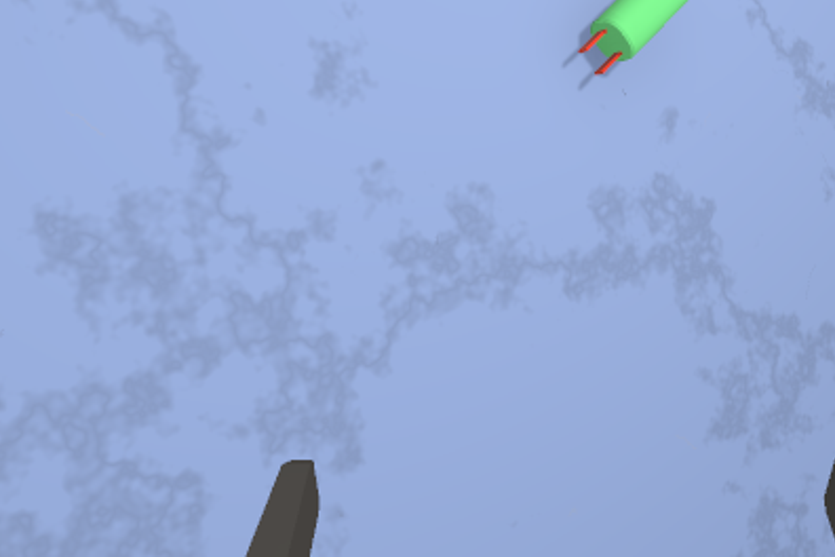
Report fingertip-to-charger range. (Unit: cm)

30.4

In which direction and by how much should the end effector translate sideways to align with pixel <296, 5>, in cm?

left: 9.4

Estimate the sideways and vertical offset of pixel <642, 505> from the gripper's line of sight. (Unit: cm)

right: 4.9 and down: 24.8

